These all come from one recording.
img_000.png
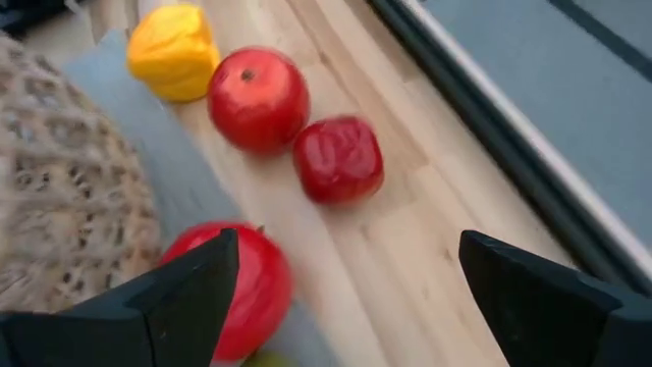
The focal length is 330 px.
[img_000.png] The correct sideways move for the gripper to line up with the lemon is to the left.
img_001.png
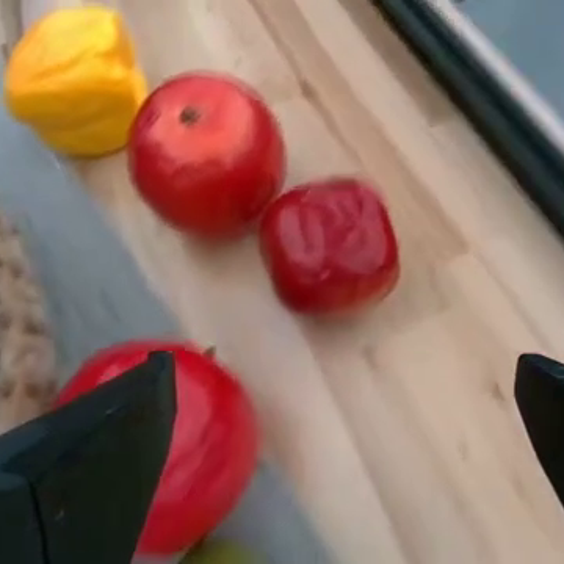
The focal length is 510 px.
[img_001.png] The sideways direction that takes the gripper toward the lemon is left.
